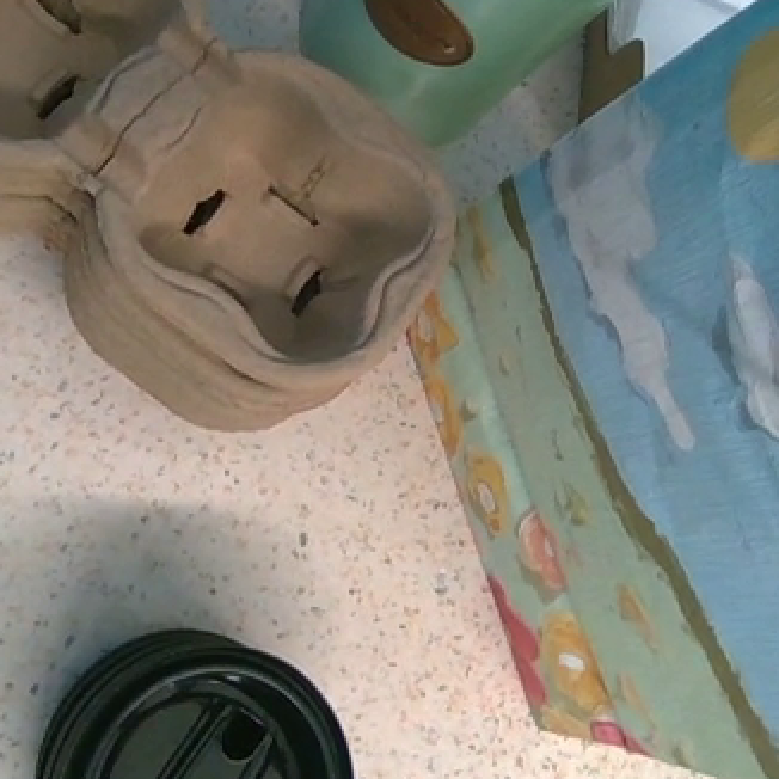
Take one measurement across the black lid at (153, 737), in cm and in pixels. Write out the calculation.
Real size ≈ 9.3 cm
Endpoints: (46, 737), (342, 737)
Size in pixels = 342 - 46 = 296 px
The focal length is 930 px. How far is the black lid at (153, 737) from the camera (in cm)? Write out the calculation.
Depth = focal length · real size / size in pixels = 930 · 9.3 / 296 = 29.2 cm
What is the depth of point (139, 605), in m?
0.348
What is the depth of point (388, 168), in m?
0.324
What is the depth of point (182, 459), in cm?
36.8
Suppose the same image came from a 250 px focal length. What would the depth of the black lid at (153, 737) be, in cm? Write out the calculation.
Depth = focal length · real size / size in pixels = 250 · 9.3 / 296 = 7.9 cm
